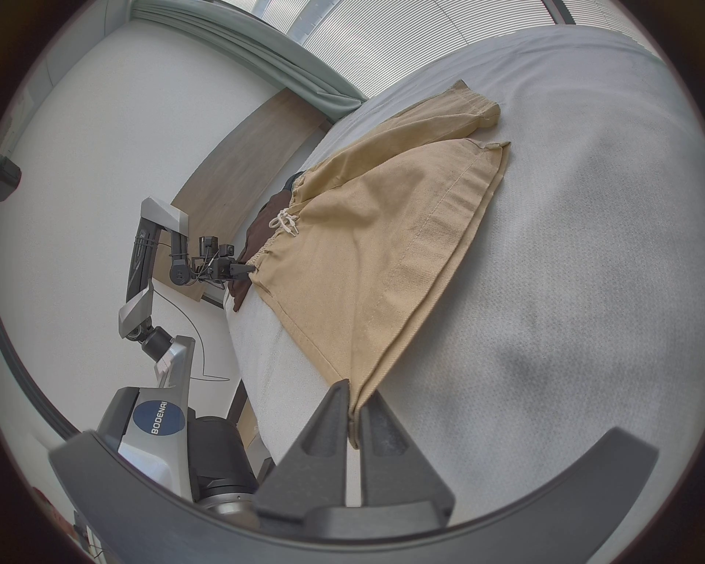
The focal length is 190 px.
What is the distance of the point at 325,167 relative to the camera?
27.7cm

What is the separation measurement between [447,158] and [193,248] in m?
1.100

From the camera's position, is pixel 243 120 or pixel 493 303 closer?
pixel 493 303

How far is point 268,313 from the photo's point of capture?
0.302 m

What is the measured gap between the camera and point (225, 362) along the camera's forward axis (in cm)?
96.4

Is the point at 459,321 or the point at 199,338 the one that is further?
the point at 199,338

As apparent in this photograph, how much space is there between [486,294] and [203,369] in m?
1.325

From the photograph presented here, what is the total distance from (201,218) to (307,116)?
99.4 cm

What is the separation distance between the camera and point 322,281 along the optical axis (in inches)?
7.92

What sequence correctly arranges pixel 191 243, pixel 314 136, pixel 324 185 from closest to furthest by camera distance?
pixel 324 185 < pixel 191 243 < pixel 314 136

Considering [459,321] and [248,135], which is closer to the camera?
[459,321]

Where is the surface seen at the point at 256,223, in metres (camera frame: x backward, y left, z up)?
(-0.596, 0.324, 0.202)

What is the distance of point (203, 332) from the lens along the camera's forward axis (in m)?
0.879

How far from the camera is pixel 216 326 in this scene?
0.924 metres

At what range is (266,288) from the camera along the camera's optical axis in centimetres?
31.3

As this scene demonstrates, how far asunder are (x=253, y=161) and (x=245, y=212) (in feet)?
1.044

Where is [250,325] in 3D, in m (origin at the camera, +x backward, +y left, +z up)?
(-0.351, 0.202, -0.087)

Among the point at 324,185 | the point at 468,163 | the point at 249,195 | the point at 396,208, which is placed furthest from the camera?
the point at 249,195

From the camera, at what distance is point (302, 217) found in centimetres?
32.3

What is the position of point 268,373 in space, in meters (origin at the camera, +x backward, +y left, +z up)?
(-0.220, 0.107, -0.118)

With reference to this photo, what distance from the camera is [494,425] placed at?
6.0cm

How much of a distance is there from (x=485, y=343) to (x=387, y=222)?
11.8 cm

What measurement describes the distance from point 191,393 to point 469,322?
4.595ft
